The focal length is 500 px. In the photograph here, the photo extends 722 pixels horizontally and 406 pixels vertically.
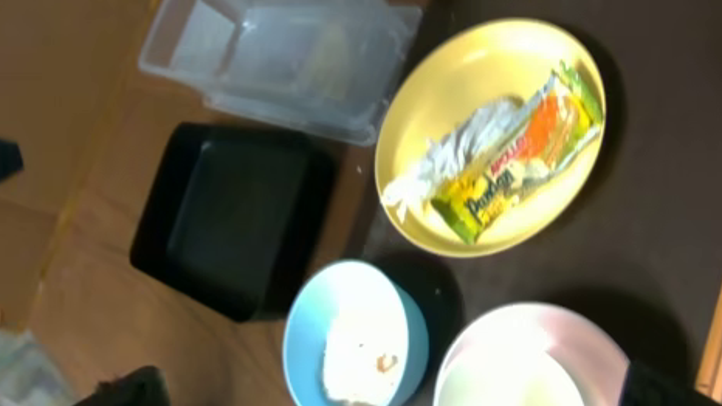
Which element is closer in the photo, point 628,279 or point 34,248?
point 628,279

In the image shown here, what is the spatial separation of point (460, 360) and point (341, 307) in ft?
0.454

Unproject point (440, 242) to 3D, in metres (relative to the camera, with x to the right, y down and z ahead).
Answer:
(0.060, 0.030, 0.374)

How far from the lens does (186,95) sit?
0.728 meters

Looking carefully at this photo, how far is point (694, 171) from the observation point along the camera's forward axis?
0.286m

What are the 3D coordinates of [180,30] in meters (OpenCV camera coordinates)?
(-0.215, -0.206, 0.619)

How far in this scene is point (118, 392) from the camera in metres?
0.080

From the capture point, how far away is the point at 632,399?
85 mm

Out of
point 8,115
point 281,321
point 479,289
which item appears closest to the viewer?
point 479,289

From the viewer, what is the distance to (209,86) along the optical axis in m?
0.549

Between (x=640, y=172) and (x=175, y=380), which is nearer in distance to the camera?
(x=640, y=172)

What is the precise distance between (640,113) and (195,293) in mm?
470

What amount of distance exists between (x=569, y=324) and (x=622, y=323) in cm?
4.6

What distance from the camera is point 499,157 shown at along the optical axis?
352mm

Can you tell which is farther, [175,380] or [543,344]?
[175,380]

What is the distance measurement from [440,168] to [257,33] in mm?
385

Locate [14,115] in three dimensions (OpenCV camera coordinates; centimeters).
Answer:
(-54.0, -13.6, 81.2)

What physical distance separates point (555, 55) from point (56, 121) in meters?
0.806

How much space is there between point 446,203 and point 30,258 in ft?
2.629

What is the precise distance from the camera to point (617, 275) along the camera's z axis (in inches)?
11.68

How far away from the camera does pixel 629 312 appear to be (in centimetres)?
28.5

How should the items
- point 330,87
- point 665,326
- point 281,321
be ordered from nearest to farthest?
point 665,326
point 330,87
point 281,321

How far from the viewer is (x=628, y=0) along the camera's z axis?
1.127 feet
